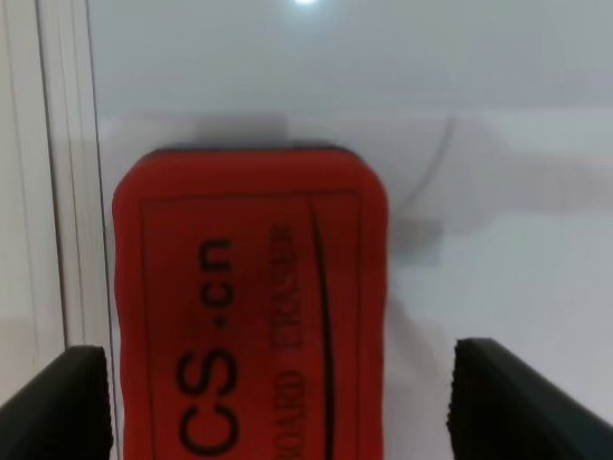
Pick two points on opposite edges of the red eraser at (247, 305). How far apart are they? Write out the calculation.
True span ≈ 5.8 cm
Edges: (118, 305), (384, 305)
Span in the image = 384 - 118 = 266 px
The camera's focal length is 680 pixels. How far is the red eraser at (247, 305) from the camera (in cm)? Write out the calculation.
Depth = focal length × true span / span in the image = 680 × 5.8 / 266 = 14.8 cm
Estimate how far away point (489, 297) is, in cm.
17.3
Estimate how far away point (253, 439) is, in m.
0.15
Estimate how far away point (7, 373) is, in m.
0.17
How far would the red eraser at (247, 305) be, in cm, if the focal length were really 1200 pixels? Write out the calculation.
Depth = focal length × true span / span in the image = 1200 × 5.8 / 266 = 26.2 cm
